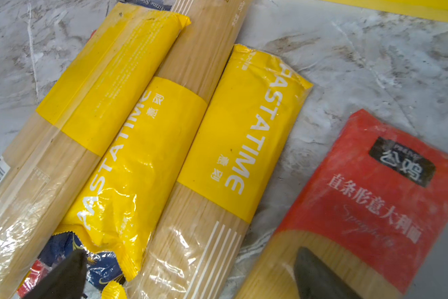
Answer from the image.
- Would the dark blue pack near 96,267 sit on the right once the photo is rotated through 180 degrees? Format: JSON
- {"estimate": "yes"}
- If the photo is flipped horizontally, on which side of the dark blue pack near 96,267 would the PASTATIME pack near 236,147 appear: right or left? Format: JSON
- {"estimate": "left"}
